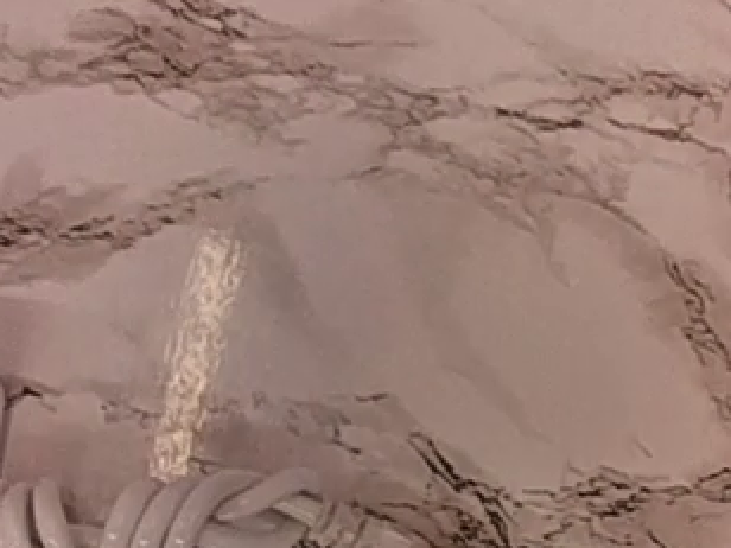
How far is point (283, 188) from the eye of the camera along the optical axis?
0.24 metres

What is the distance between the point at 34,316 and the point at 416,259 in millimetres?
111

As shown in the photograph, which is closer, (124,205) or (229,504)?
(229,504)

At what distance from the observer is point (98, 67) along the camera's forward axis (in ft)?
0.79

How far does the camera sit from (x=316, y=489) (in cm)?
21.0

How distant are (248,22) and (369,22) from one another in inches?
1.53

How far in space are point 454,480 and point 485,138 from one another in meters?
0.11

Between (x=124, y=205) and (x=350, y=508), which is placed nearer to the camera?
(x=350, y=508)

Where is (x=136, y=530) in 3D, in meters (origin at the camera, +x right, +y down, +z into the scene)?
(-0.053, 0.057, 0.177)

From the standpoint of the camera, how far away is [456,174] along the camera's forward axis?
9.86 inches

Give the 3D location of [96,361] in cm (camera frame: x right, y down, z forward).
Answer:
(-7.4, 2.3, 21.6)

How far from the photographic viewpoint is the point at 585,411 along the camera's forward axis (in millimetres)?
237

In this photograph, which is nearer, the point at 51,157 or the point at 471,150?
the point at 51,157

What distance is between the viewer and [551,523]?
8.90 inches

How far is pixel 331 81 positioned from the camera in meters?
0.25

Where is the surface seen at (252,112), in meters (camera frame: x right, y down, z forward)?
(-0.034, -0.049, 0.244)

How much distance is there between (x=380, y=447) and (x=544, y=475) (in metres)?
0.05

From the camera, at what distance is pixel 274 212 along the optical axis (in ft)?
0.78

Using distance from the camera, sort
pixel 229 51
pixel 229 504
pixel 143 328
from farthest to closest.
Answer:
pixel 229 51 → pixel 143 328 → pixel 229 504

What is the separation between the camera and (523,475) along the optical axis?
0.23 m

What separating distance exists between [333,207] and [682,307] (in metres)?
0.12

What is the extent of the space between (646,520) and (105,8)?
0.23m

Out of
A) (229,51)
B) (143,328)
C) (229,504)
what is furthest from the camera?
(229,51)
